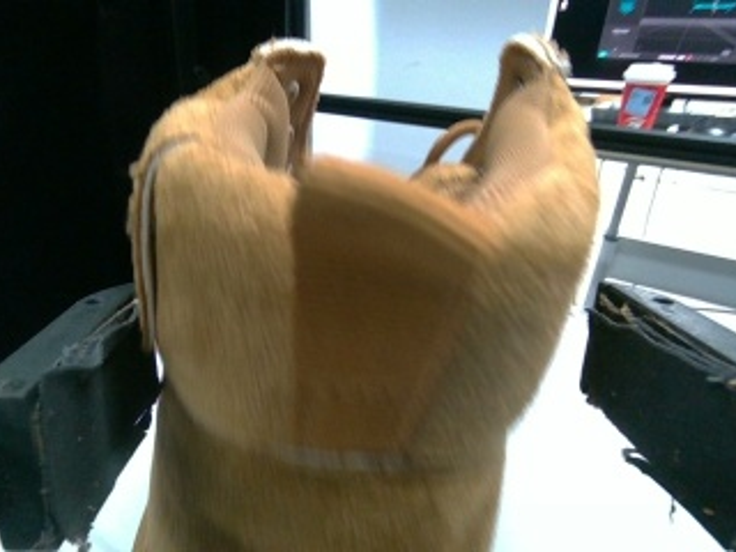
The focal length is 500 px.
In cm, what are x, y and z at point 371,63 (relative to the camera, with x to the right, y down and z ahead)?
(0.8, -67.5, 158.7)

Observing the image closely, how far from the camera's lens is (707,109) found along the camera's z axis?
1.334 meters

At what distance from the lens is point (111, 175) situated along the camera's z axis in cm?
130.6

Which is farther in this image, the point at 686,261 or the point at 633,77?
the point at 686,261

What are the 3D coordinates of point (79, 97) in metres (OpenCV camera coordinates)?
(-0.704, -0.436, 1.157)

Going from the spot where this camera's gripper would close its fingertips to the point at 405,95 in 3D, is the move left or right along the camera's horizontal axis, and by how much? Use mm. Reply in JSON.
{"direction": "right", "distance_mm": 117}

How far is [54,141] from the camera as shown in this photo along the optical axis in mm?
1119

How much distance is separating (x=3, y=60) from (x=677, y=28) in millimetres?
1544

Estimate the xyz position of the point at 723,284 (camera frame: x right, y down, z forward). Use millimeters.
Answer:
(980, 22, 1465)

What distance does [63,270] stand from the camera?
4.008 ft

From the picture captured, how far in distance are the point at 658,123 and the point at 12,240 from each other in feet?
5.026

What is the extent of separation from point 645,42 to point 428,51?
555 mm

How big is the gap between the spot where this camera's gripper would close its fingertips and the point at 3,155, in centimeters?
121.6

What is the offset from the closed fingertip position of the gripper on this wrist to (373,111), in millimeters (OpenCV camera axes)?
(11, -359, 963)

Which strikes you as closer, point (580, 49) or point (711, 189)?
point (580, 49)

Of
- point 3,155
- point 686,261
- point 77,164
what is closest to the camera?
point 3,155

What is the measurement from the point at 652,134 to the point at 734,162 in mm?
120

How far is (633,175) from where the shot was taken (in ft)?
4.697

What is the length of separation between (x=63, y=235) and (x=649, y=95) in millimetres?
1371

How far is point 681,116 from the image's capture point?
4.302 feet

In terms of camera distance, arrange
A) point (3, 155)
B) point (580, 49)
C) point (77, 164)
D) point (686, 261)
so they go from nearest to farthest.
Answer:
point (3, 155)
point (77, 164)
point (580, 49)
point (686, 261)

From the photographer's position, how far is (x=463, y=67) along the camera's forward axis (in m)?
1.486

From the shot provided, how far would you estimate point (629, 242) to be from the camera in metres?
1.525

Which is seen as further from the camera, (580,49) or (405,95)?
(405,95)

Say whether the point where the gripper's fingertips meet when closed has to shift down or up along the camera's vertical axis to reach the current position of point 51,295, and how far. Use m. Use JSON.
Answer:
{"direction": "down", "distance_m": 0.043}

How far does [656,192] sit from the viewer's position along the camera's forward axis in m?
1.608

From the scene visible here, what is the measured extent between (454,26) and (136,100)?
2.988ft
